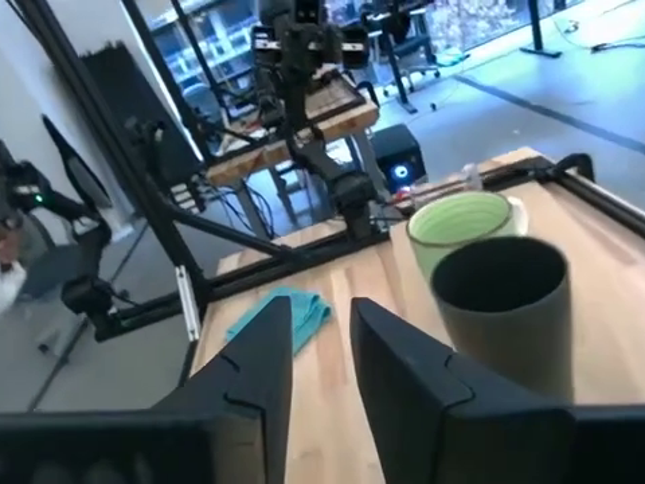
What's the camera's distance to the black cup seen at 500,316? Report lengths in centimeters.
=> ~23.7 cm
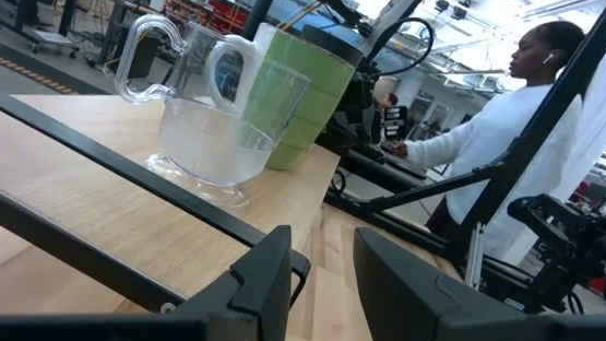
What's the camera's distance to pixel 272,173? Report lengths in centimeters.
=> ~32.3 cm
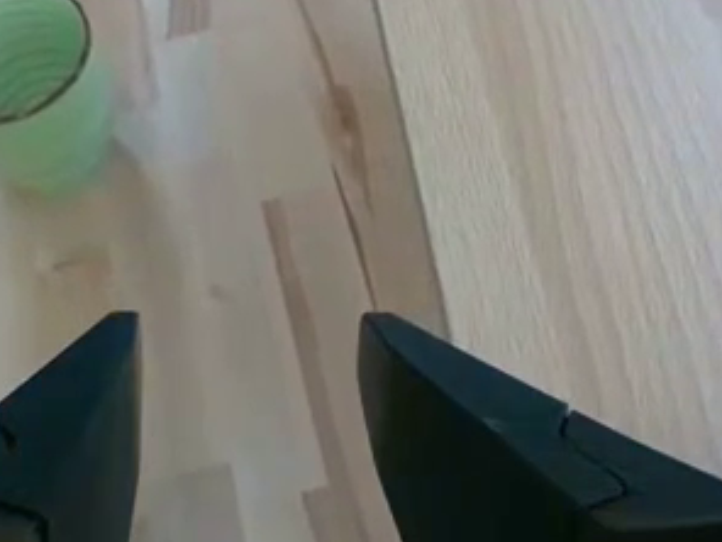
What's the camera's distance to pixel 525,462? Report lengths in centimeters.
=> ~7.3 cm
